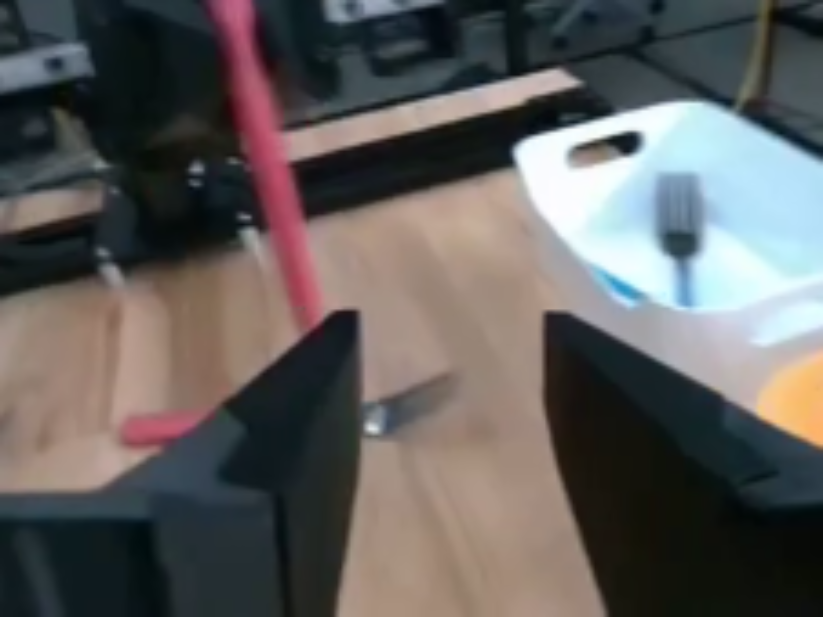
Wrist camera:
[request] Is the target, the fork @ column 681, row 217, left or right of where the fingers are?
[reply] The lateral correction needed for the fork @ column 681, row 217 is to the right.
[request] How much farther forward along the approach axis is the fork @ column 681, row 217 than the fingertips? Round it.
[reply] In the pointing direction, the distance still to close between the jaws and the fork @ column 681, row 217 is 35cm.
